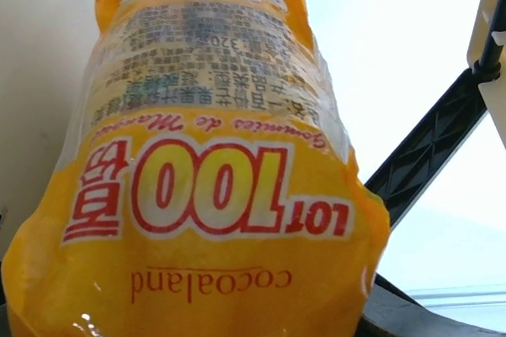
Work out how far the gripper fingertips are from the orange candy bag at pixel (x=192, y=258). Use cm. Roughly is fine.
Estimated at 8 cm.
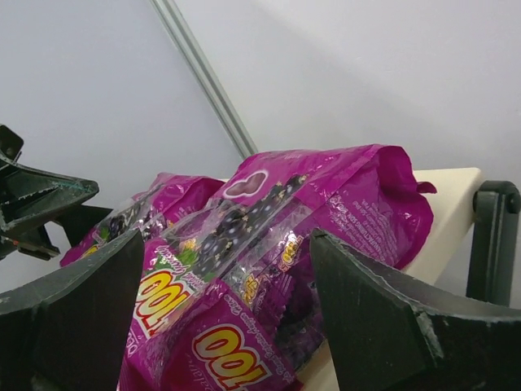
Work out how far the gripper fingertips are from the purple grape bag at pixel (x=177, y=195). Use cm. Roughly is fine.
Estimated at 14 cm.
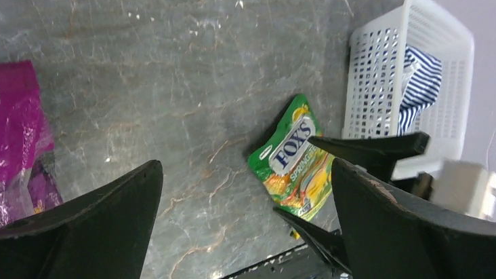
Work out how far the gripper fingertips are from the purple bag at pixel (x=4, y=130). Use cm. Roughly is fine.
Estimated at 13 cm.
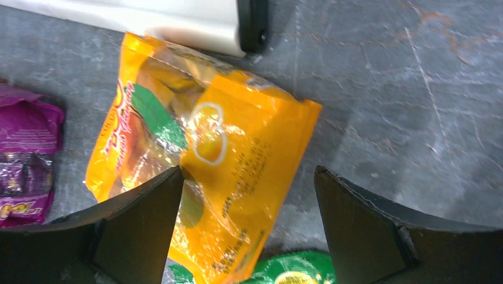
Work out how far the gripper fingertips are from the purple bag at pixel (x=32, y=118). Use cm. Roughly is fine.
Estimated at 26 cm.
